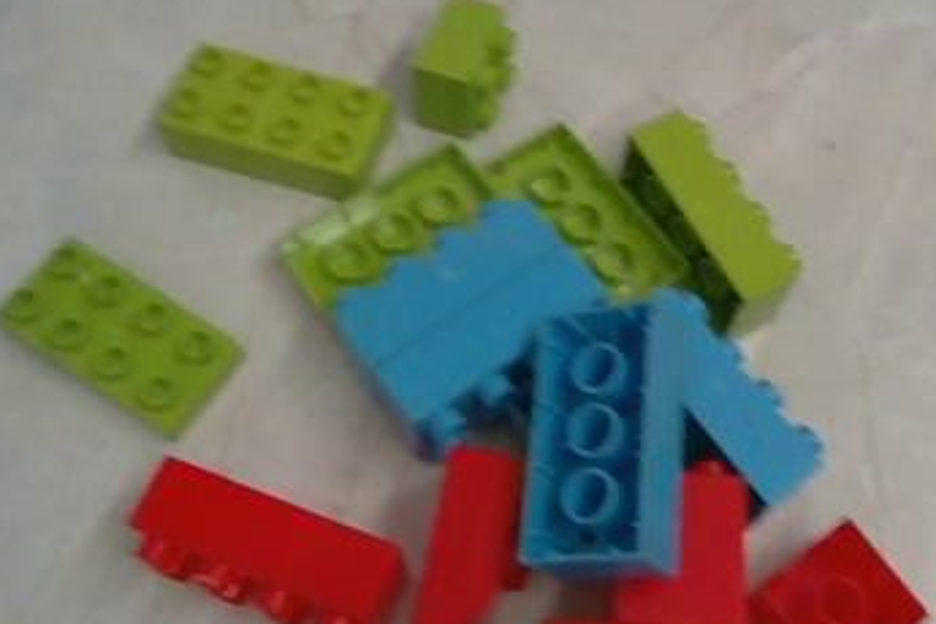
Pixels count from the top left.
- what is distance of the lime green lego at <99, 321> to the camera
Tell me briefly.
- 29.8 cm from the camera.
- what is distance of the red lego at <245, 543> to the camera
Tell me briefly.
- 25.2 cm from the camera.
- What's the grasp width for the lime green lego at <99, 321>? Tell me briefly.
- About 3.0 cm, judging by the image.
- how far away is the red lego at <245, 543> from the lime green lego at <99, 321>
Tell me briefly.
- Roughly 8.9 cm.
